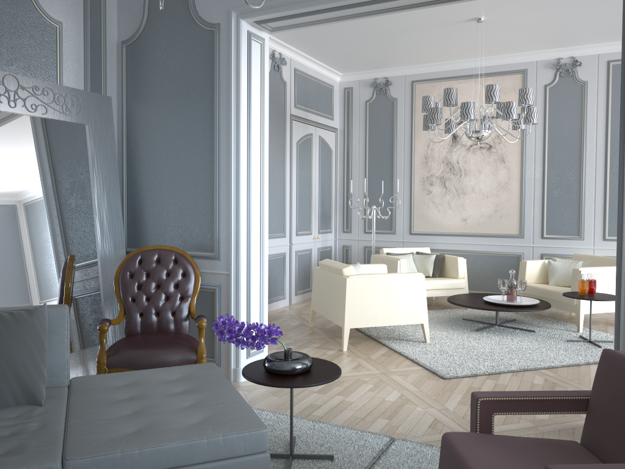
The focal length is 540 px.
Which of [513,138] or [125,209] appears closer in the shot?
[125,209]

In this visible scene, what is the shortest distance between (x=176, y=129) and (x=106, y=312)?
123 centimetres

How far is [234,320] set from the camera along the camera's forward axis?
2310mm

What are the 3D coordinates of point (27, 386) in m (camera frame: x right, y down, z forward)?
(-0.99, 0.56, 1.88)

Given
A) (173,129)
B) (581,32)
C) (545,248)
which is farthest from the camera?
(545,248)

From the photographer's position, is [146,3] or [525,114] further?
[525,114]

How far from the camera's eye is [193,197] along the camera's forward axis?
3.42 m

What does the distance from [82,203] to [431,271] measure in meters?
3.67

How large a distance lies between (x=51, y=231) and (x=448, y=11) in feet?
11.8

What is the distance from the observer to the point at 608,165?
5.55 metres

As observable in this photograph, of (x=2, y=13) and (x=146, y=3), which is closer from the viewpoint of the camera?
(x=2, y=13)

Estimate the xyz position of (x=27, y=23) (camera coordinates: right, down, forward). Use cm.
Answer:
(-163, -115, 310)

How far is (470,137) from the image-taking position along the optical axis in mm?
4776

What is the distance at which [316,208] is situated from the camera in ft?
21.1

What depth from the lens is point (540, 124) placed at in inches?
230

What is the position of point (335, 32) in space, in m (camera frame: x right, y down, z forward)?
(0.23, -1.85, 5.20)

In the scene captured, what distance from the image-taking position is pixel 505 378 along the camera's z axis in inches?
134

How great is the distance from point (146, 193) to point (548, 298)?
3.65m

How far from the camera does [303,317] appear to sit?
5.25 metres

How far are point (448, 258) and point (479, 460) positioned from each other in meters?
4.39

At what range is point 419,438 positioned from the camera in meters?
2.51

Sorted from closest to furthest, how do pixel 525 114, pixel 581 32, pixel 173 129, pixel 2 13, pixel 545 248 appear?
pixel 2 13 < pixel 173 129 < pixel 525 114 < pixel 581 32 < pixel 545 248

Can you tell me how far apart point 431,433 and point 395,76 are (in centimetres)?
489
